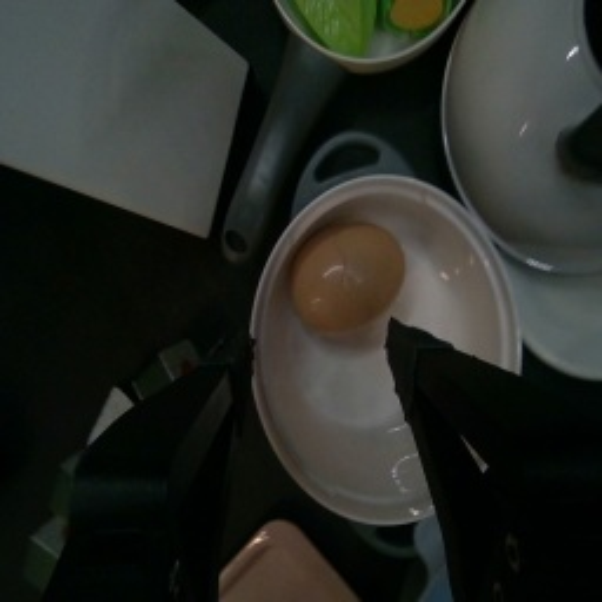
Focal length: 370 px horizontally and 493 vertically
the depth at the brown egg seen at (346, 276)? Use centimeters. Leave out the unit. 18.0
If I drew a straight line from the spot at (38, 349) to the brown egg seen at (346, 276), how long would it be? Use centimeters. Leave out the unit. 21.0
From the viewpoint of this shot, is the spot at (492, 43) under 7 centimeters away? no
